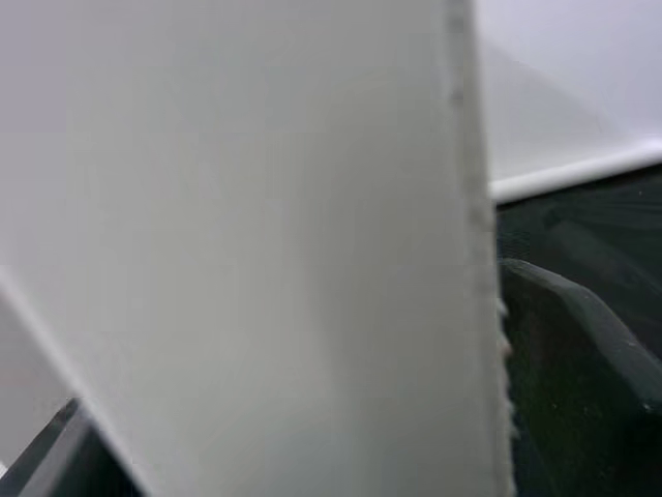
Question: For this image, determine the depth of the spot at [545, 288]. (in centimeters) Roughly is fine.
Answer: The camera is 7 centimeters from the spot at [545, 288].

